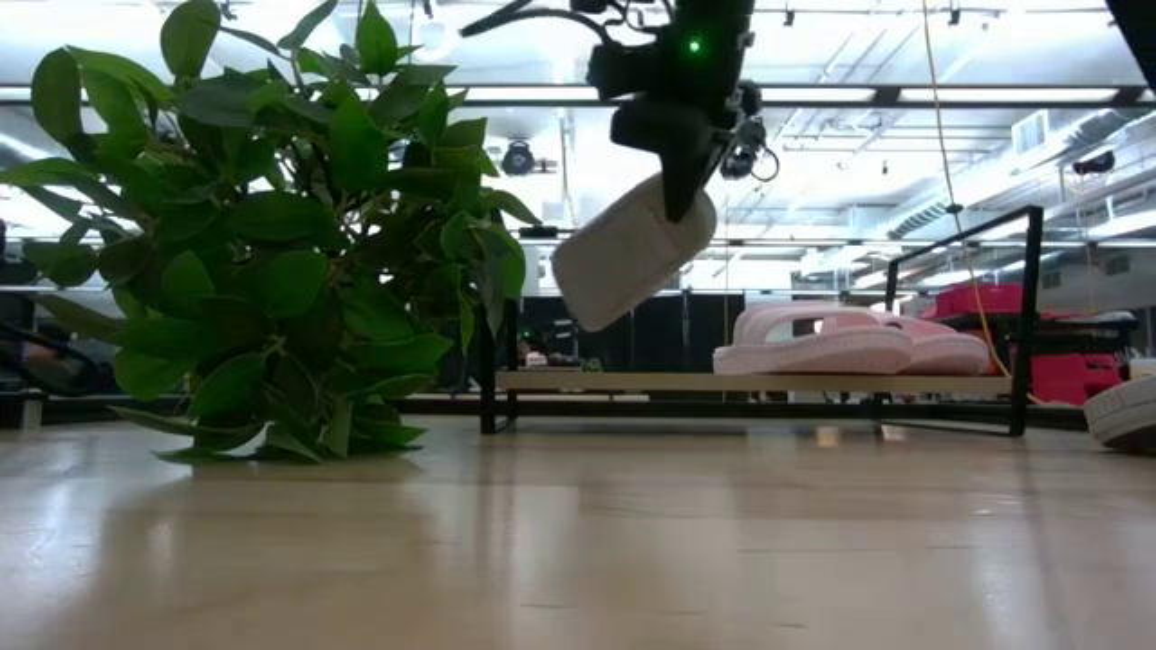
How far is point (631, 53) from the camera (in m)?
0.430
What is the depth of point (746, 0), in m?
0.397
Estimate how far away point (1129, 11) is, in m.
0.398
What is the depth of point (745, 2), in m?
0.397
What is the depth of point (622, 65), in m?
0.425
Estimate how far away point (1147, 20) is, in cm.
38.9
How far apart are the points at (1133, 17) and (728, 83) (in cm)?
27.0
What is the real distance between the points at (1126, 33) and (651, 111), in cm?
33.6
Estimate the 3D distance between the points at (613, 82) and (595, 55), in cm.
2.3
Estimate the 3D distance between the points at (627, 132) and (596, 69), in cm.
7.7
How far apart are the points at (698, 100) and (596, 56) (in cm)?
8.0
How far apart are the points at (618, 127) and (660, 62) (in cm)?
7.4
